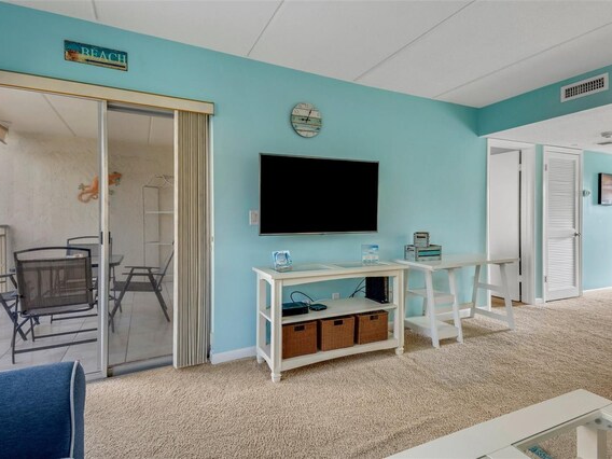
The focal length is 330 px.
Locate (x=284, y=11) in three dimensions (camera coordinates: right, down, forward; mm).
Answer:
(-134, -1408, 2123)

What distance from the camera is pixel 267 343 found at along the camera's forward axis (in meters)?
2.86

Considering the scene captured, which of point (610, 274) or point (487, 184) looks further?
point (610, 274)

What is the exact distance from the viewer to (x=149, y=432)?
182 cm

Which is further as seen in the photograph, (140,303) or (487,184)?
(487,184)

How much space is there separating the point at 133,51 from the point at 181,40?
1.16ft

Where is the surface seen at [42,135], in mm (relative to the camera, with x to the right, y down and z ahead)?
(-1790, -642, 2261)

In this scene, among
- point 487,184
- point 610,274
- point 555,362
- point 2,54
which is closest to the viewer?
point 2,54

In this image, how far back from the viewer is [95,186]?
2390 mm

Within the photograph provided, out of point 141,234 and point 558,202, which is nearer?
point 141,234

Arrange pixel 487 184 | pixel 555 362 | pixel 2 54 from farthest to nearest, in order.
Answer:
pixel 487 184 > pixel 555 362 > pixel 2 54

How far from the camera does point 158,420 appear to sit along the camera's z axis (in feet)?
6.31

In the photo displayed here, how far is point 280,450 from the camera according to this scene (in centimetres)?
167

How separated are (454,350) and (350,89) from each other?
8.55 feet

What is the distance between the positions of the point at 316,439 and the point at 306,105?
101 inches

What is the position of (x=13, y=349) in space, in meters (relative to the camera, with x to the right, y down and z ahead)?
(-1.98, 0.81, 2.25)

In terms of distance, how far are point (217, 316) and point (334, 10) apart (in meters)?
2.37

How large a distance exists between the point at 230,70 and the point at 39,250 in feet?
6.31

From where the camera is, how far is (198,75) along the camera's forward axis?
258 centimetres

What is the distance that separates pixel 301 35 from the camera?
2387 mm

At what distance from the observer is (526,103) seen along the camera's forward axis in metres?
3.43

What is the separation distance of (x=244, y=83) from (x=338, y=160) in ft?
3.33

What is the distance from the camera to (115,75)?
2343 millimetres
